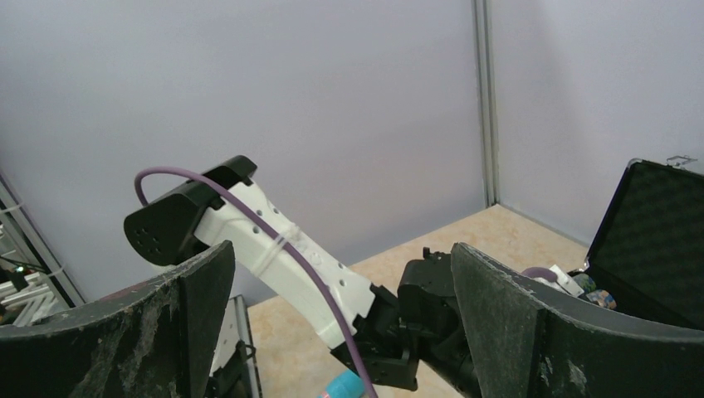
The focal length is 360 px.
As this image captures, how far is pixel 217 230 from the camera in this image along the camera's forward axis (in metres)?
0.328

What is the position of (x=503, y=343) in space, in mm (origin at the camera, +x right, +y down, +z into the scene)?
(42, 40, 100)

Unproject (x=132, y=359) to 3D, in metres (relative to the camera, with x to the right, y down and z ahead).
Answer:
(-0.048, 0.035, 0.078)

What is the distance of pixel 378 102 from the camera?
0.819m

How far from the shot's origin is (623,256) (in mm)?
601

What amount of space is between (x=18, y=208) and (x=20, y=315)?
555mm

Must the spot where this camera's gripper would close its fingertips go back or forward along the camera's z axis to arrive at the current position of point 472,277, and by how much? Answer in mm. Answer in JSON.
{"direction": "back", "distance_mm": 24}

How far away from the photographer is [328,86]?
76.5 centimetres

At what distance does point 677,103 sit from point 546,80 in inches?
9.50

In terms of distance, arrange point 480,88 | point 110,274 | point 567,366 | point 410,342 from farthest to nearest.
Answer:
point 480,88
point 110,274
point 410,342
point 567,366

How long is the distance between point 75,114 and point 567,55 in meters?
0.911

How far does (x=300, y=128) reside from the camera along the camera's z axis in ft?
2.538

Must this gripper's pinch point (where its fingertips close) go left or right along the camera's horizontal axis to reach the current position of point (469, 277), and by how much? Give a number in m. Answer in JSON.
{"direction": "right", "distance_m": 0.046}

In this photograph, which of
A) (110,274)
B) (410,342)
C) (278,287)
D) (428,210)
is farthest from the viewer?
(428,210)

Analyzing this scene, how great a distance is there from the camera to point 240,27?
666 millimetres

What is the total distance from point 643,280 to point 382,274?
474 millimetres

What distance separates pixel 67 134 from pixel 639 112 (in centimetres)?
98.9

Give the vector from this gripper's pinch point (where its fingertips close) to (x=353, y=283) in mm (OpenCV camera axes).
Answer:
(5, 60, 203)

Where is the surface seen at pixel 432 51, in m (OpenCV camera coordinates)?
(0.186, -0.345, 0.825)

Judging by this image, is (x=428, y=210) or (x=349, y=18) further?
(x=428, y=210)

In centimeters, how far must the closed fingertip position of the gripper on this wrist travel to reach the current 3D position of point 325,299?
19.3

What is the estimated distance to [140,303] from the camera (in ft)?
0.278

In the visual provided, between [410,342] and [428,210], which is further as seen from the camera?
[428,210]

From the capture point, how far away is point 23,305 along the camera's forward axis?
1008 mm

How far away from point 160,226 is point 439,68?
28.47 inches

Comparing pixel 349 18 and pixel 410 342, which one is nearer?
pixel 410 342

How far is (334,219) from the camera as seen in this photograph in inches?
34.67
